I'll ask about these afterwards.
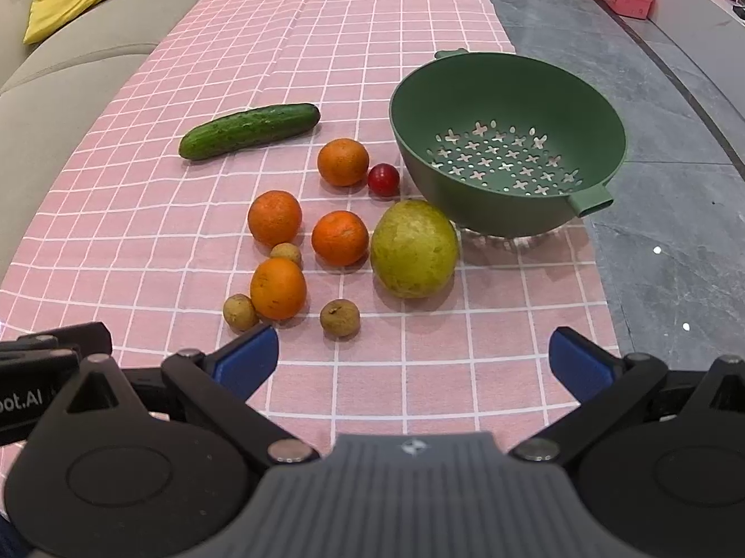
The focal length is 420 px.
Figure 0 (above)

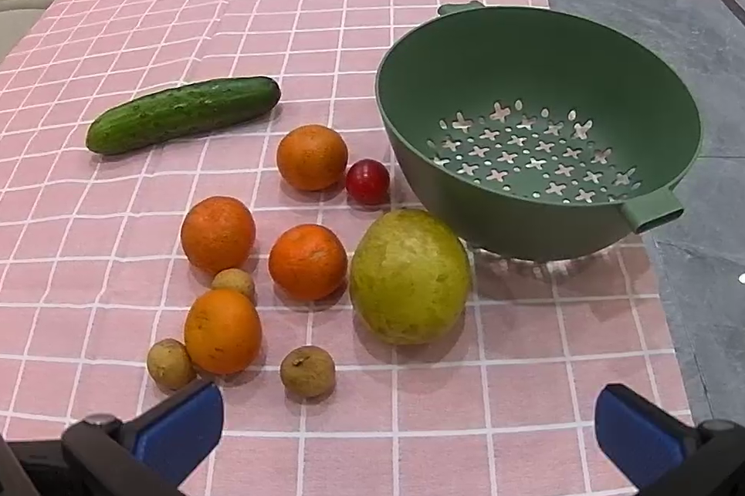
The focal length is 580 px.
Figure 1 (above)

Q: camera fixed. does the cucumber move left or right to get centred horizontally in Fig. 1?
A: right
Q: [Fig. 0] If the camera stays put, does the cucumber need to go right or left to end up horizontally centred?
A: right
